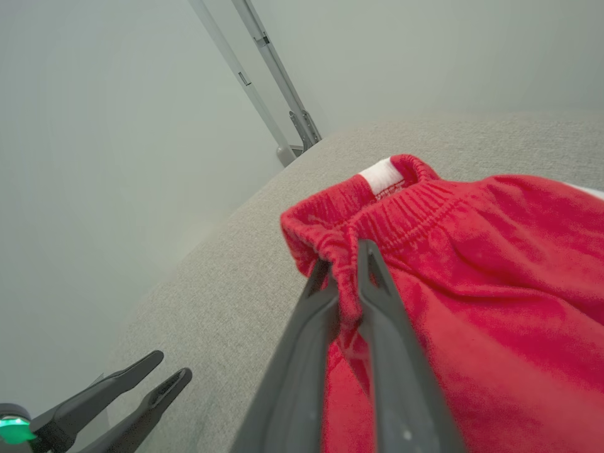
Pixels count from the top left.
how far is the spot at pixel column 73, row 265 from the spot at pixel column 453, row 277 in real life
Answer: ~0.685m
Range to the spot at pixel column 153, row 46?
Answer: I'd say 0.682m.
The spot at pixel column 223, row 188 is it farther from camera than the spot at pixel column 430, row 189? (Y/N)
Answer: Y
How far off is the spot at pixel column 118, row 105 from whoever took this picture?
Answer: Its depth is about 0.662m.
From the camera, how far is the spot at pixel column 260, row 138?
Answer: Looks like 0.887m.
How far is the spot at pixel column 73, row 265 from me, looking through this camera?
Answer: Estimated at 0.613m.
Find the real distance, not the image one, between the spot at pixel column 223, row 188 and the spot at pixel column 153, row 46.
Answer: Best guess: 0.344m.
